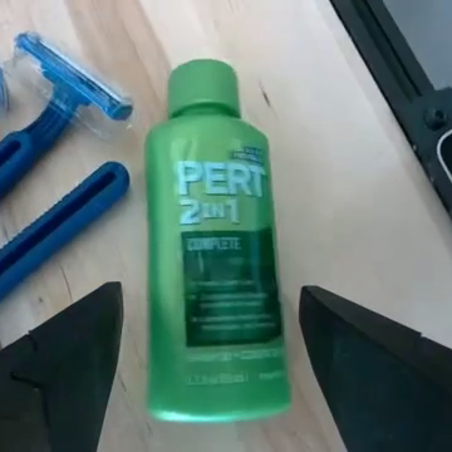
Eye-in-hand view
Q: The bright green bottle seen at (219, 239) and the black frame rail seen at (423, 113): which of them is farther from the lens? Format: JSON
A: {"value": "black frame rail"}
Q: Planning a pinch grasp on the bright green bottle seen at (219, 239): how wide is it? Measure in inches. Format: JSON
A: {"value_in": 1.3}
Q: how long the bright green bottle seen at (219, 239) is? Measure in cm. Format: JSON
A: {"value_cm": 9.8}
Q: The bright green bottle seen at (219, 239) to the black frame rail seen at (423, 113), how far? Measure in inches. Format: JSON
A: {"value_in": 3.8}
